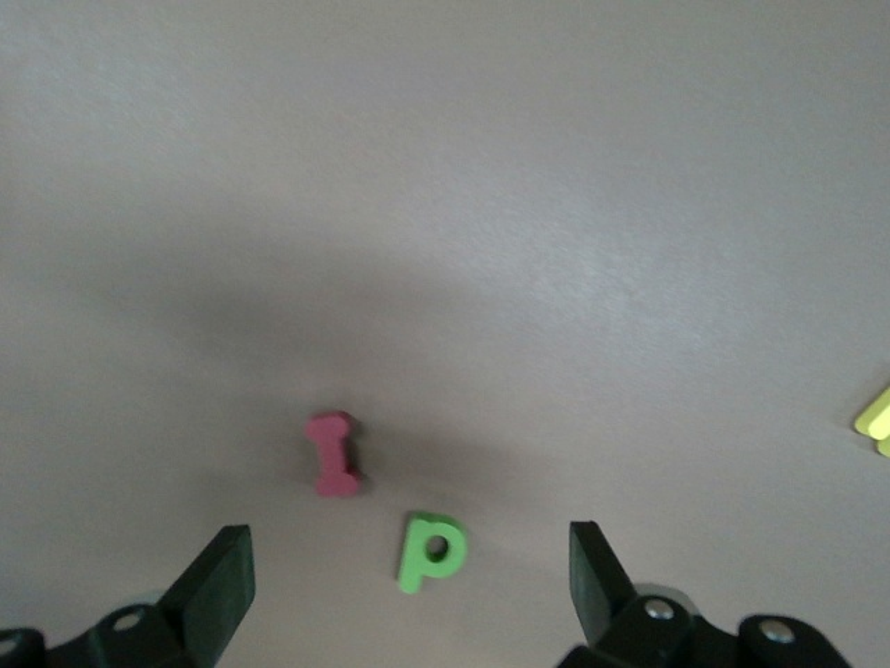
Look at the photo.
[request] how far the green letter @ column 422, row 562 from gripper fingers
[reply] 6.0 cm
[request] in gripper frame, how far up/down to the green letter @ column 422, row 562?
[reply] 3.7 cm down
